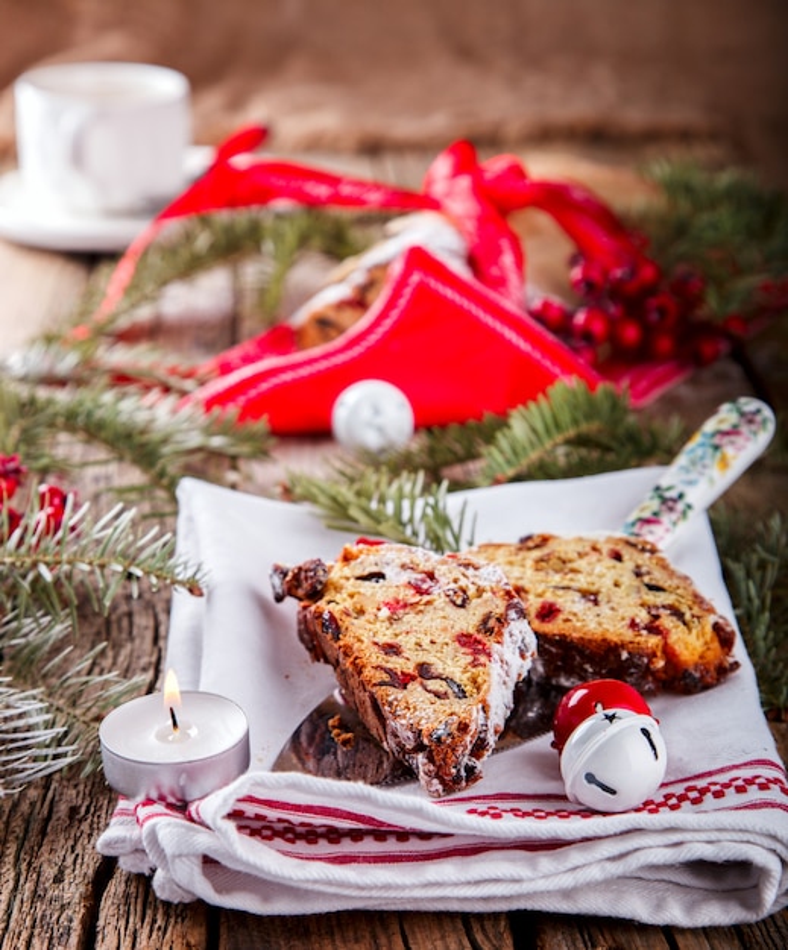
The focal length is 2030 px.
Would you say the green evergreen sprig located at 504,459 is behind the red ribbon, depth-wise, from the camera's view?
nope
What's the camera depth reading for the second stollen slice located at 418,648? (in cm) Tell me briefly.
Maybe 52.4 cm.
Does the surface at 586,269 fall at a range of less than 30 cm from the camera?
nope
